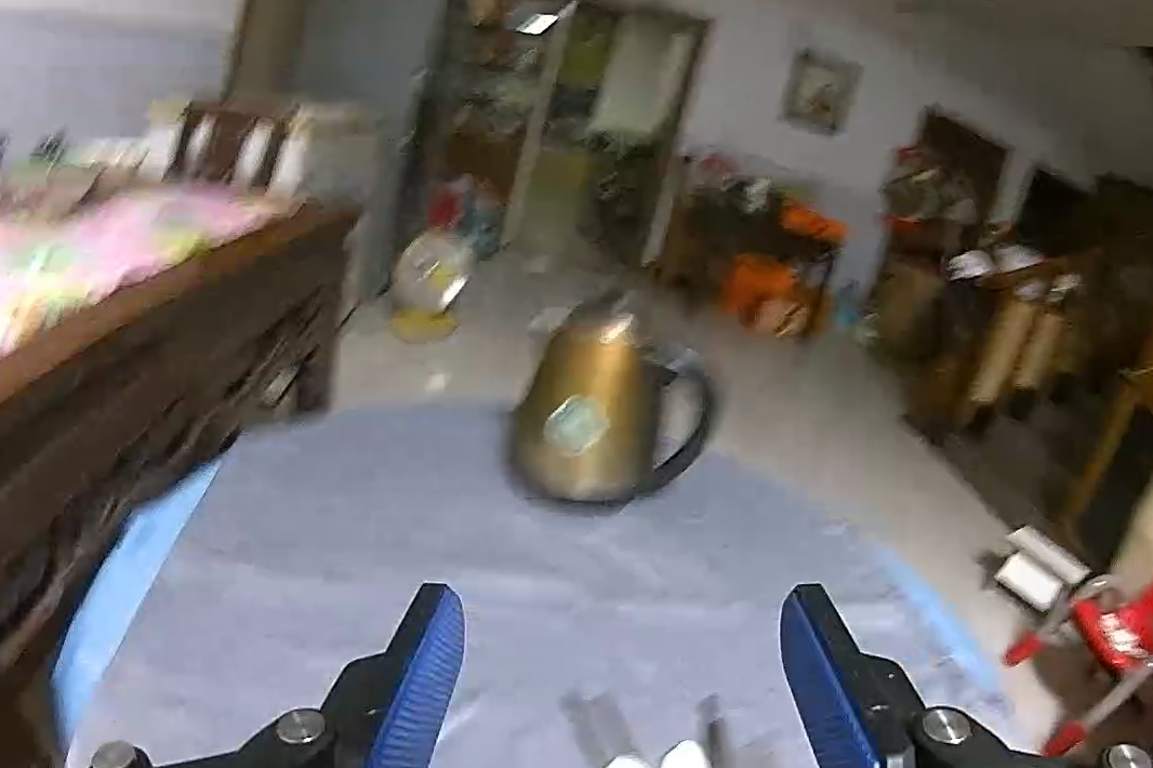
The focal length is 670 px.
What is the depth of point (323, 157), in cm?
173.1
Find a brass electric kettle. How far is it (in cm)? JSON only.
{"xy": [584, 433], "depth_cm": 70.2}
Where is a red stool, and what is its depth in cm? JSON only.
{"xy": [1137, 638], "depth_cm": 129.4}
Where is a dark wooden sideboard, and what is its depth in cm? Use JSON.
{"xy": [128, 380], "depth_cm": 43.3}
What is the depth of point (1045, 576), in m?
1.813
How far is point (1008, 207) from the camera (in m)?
4.765
